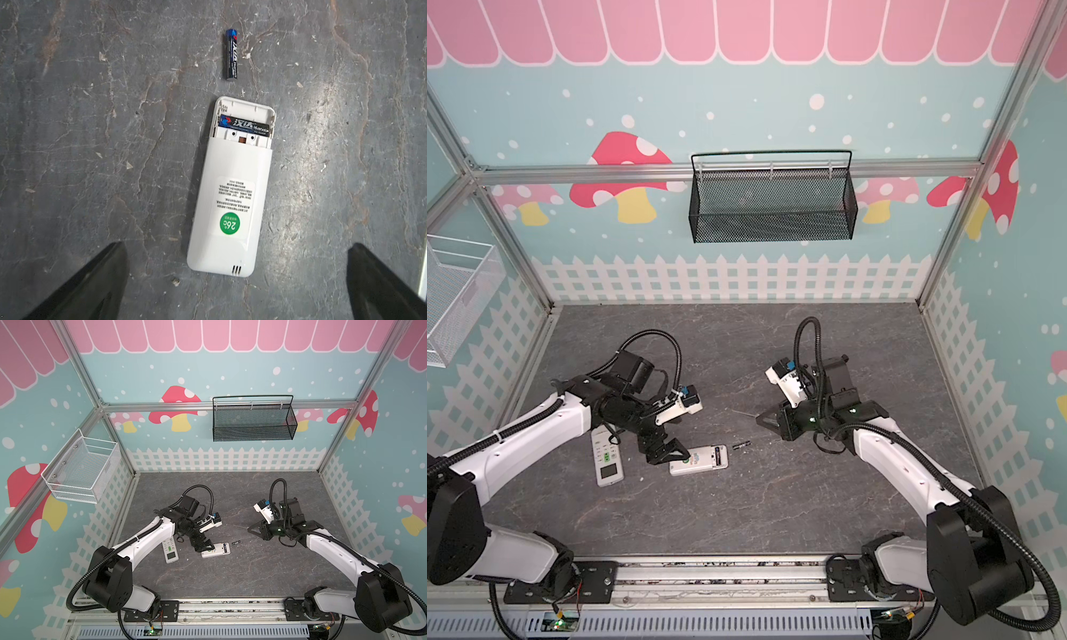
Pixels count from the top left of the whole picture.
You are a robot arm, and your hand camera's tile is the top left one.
### How far away is the face-down remote at (229, 198) from the hand's fingertips?
Around 3.5 inches.

### How far is the fingertip position from the loose battery at (231, 55)?
Around 6.1 inches.

